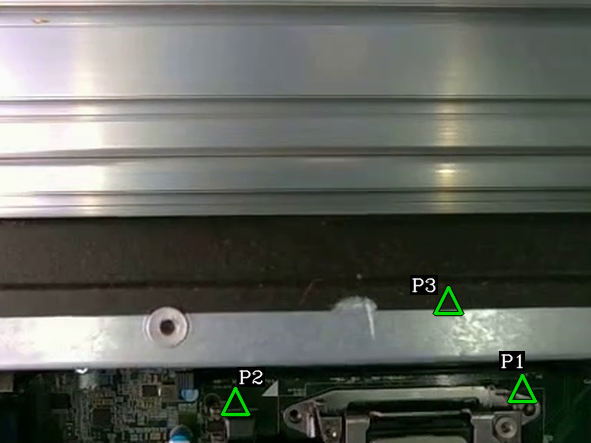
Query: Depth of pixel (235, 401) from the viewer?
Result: 21.5 centimetres
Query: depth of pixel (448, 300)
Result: 7.1 centimetres
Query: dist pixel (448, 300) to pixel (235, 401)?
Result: 16.2 centimetres
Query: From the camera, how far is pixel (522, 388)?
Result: 22.9 centimetres
